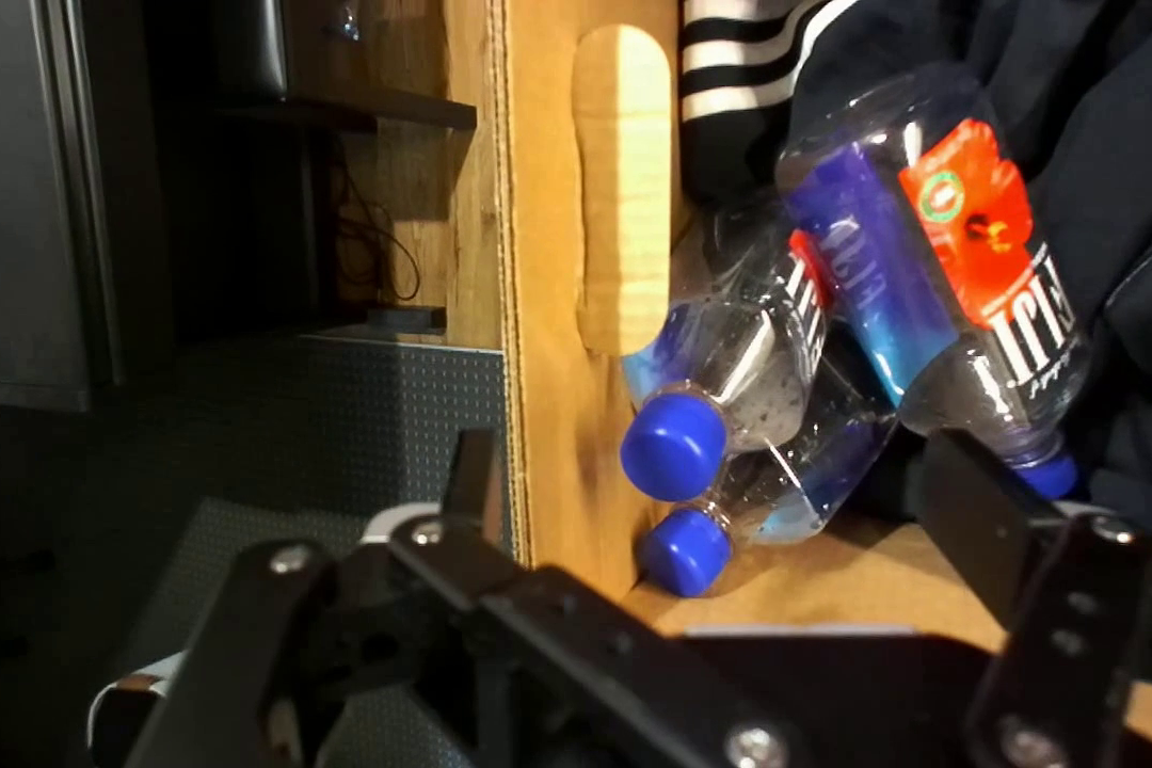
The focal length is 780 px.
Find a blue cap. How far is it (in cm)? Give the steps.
Pixel: (685, 547)
Opposite edges: (656, 583), (716, 522)
Apparent size = √((716 − 656)² + (583 − 522)²) = 86 px
Real size ≈ 3.3 cm
Distance = focal length × real size ÷ apparent size = 780 × 3.3 ÷ 86 = 29.9 cm
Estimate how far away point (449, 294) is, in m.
1.576
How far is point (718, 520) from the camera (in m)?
0.303
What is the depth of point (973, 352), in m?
0.279
